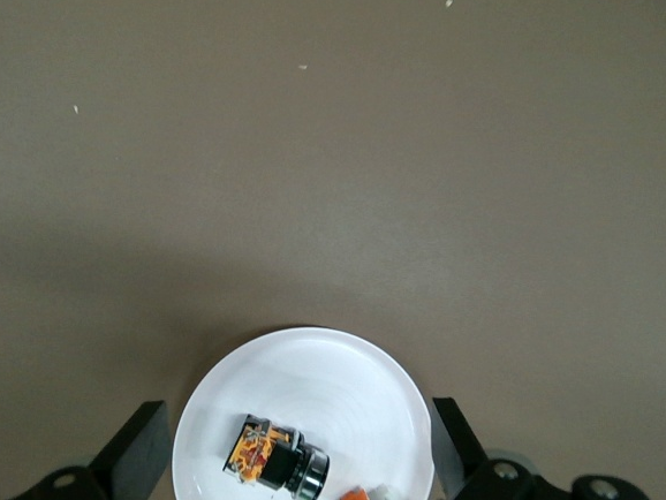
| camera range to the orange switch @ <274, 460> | 29.9 centimetres |
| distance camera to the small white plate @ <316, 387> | 32.9 centimetres |
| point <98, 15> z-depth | 31.7 centimetres |
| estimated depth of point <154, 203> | 32.0 centimetres |
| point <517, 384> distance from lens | 35.0 centimetres |
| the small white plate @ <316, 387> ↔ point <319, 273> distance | 8.4 centimetres |
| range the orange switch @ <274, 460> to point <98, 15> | 33.8 centimetres |
